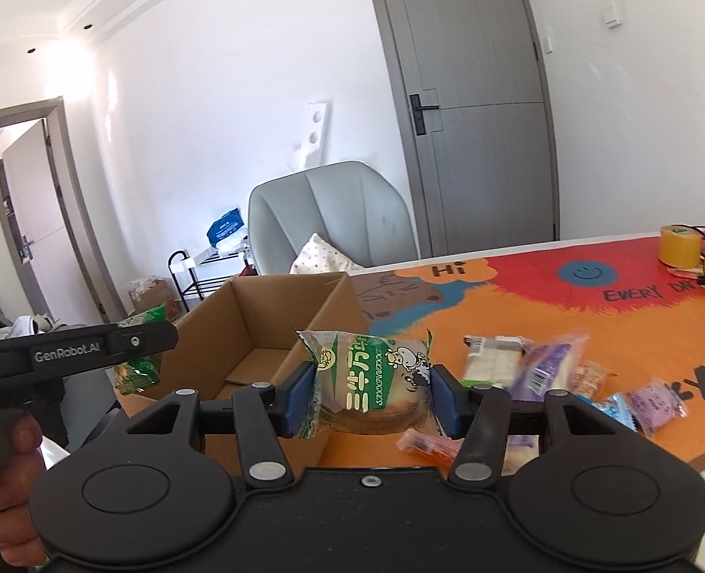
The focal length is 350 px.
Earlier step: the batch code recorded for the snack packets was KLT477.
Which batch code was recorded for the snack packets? KLT477
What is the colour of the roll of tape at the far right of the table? The roll of tape is yellow.
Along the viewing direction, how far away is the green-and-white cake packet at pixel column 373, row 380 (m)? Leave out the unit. 0.122
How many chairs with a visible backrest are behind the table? There is one chair behind the table.
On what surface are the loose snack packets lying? A table with a colourful, painted-style covering.
